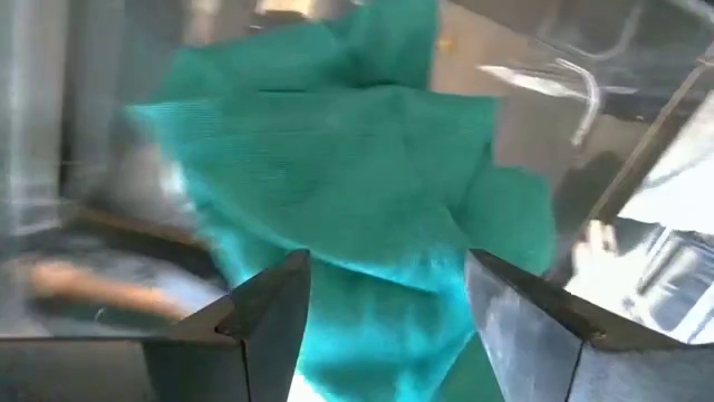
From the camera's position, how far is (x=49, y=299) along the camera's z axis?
199 millimetres

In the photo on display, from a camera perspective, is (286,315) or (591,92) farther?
(591,92)

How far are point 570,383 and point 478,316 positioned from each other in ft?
0.11

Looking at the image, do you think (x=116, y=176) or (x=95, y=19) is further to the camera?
(x=116, y=176)

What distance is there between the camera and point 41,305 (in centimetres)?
19.9

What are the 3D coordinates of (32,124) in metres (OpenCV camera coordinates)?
(-0.158, -0.038, 0.173)

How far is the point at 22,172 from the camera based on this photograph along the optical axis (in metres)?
0.18

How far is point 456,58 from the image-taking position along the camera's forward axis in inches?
7.87

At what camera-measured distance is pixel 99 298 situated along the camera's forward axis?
0.20 metres

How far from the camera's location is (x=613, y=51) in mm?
217

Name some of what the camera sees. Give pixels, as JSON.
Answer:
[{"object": "green cloth", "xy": [357, 190]}]

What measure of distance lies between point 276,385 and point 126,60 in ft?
0.56

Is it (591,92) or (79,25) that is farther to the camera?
(591,92)

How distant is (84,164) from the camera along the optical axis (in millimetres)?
184

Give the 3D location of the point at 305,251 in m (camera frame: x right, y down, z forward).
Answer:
(-0.015, 0.013, 0.102)

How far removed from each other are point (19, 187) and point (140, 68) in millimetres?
86

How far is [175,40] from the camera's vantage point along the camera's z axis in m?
0.17

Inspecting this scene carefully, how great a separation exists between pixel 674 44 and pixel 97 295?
37.8 cm
